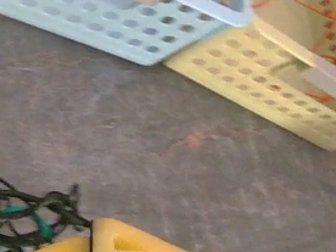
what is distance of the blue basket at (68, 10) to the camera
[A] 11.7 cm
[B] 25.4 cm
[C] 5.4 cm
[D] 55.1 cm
[B] 25.4 cm
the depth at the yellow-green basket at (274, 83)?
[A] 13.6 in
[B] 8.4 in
[A] 13.6 in
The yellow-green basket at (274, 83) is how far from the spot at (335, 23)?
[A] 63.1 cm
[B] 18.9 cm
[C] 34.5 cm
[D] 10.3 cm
[B] 18.9 cm
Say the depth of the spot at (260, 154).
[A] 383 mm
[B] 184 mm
[A] 383 mm
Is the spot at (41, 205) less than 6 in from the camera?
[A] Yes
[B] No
[B] No
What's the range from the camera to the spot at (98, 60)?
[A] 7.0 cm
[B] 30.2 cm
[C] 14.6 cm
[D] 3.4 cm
[B] 30.2 cm
